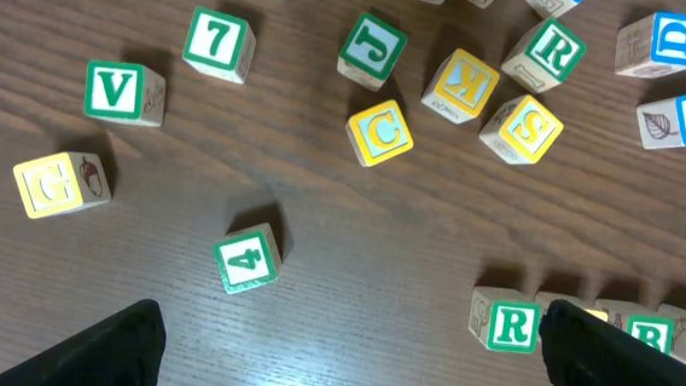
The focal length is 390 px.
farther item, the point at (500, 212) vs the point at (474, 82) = The point at (500, 212)
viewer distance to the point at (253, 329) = 25 cm
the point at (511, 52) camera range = 25 cm
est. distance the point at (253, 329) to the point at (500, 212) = 18 cm
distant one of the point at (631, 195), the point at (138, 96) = The point at (631, 195)
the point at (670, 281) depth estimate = 27 cm
